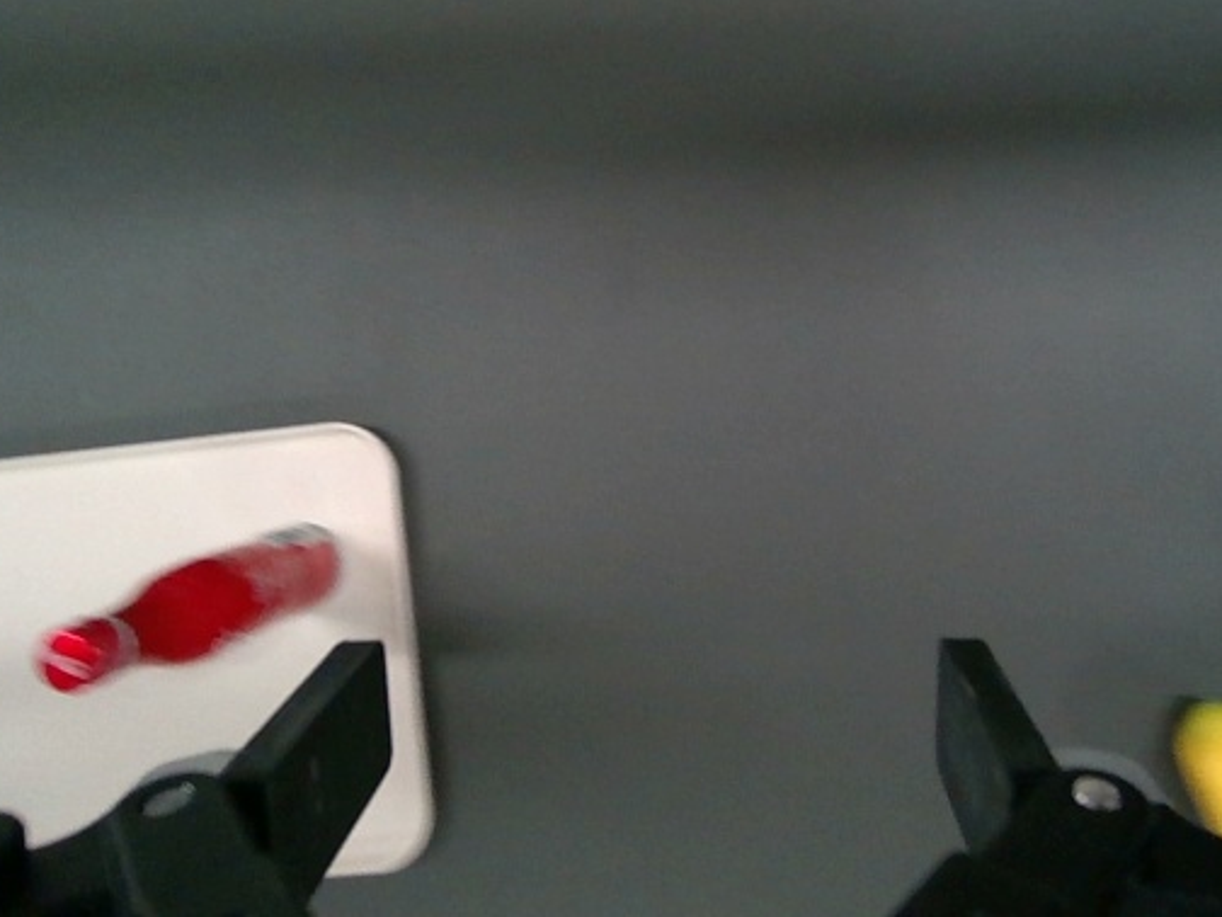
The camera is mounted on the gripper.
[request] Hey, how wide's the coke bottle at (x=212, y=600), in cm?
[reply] around 4.3 centimetres
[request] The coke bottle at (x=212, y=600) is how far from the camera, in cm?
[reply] around 44.3 centimetres
